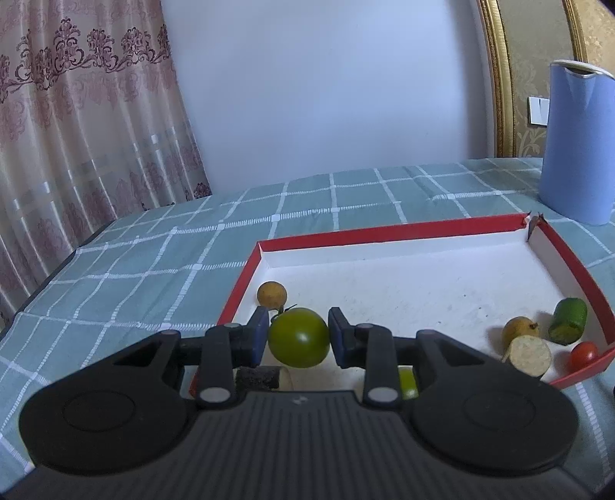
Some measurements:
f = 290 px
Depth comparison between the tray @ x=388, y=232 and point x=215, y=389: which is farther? That would be the tray @ x=388, y=232.
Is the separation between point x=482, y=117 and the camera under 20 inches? No
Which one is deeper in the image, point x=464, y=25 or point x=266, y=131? It's point x=266, y=131.
